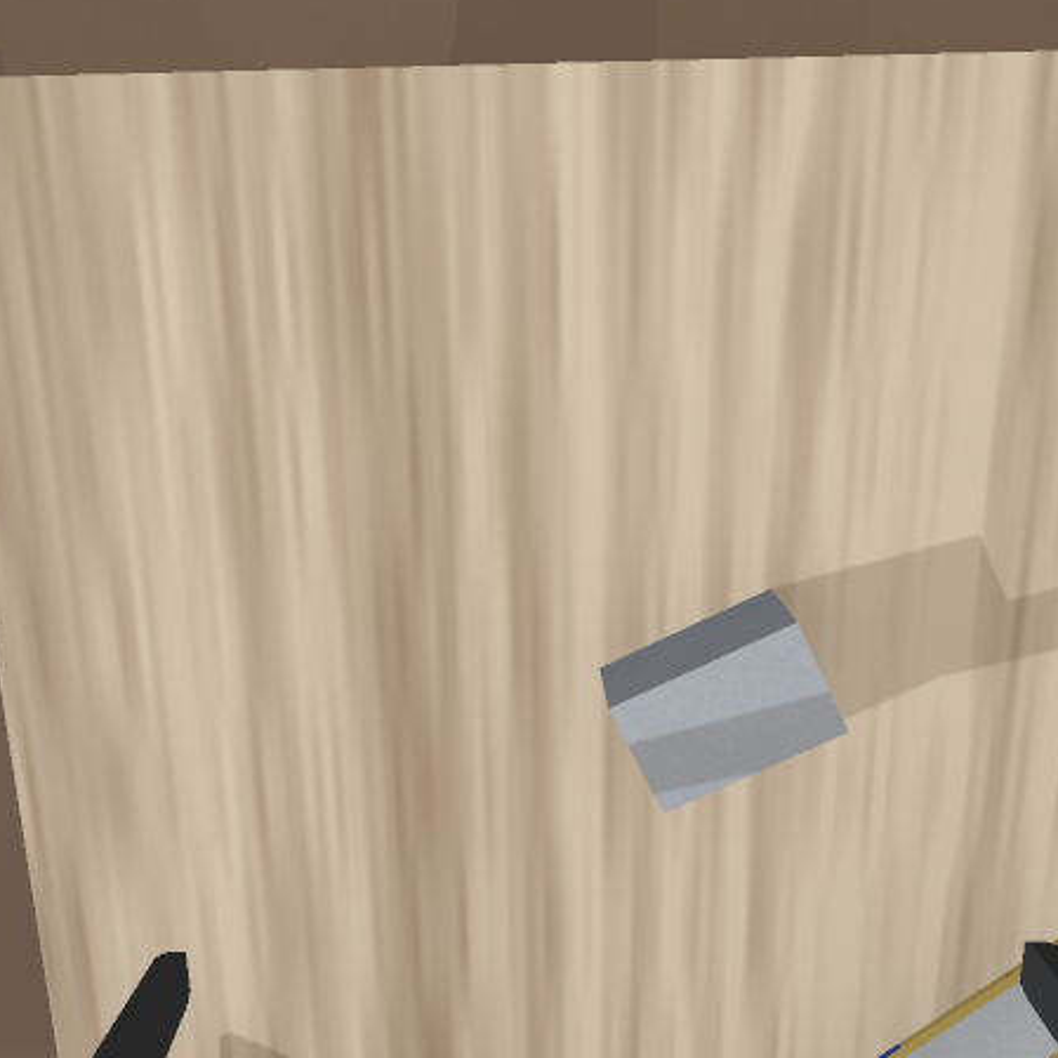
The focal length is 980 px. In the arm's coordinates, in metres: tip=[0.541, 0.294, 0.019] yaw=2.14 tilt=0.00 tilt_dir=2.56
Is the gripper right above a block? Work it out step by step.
Block: pixel (722, 701)
Going straight down, the gripper lands at: (581, 811)
Gap right in the picture ~ 0.018 m
Gap up in the picture ~ 0.026 m
Picture right, in the arm's axes = (cos(yaw), sin(yaw)) = (cos(2.14), sin(2.14)) = (-0.539, 0.842)
Picture up, in the arm's axes = (-sin(yaw), cos(yaw)) = (-0.842, -0.539)
Move = gap right * picture right + gap up * picture up = 0.018 * (-0.539, 0.842) + 0.026 * (-0.842, -0.539) = (-0.032, 0.001) m
Goal = tip + move = (0.541, 0.294) + (-0.032, 0.001) = (0.509, 0.295) m
Length of the move = sqrt((-0.032)**2 + 0.001**2) = 0.032 m
Lined up (within 0.02 m)? 0.032 >= 0.02, so no
